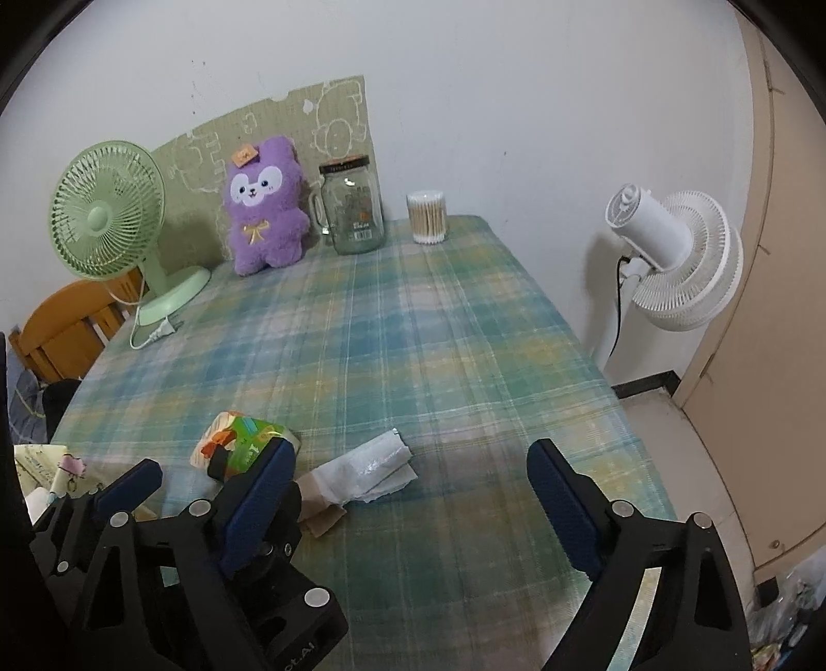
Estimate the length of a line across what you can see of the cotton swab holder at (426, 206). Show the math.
Real span ≈ 5.3 cm
Opposite edges: (409, 219), (446, 214)
Apparent span = √((446 - 409)² + (219 - 214)²) = 37 px
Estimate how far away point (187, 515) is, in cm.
6.3
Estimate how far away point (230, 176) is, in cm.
39.3
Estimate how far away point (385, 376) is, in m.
0.257
